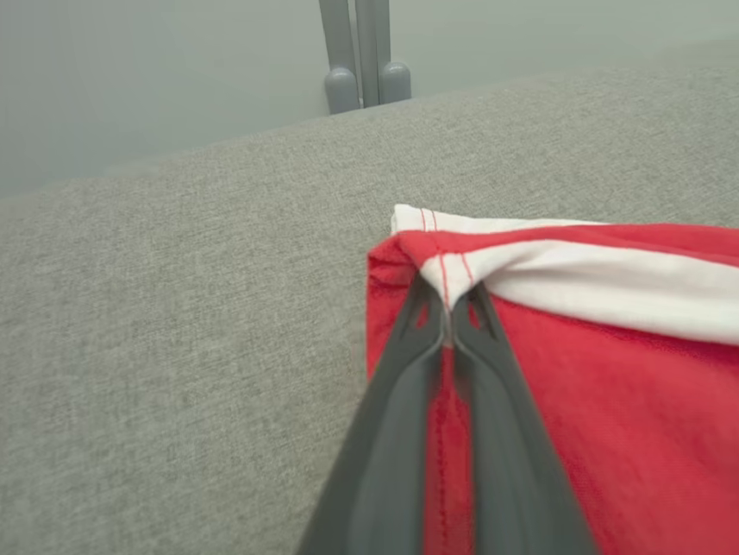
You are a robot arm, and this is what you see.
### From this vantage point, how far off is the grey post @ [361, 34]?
The estimated depth of the grey post @ [361, 34] from the camera is 485 mm.

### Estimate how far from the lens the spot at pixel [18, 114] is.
The spot at pixel [18, 114] is at a depth of 451 mm.

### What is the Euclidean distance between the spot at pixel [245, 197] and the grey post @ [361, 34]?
distance from the spot at pixel [245, 197] to the grey post @ [361, 34] is roughly 380 mm

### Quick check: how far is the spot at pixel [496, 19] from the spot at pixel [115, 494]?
The estimated distance from the spot at pixel [115, 494] to the spot at pixel [496, 19] is 592 mm.

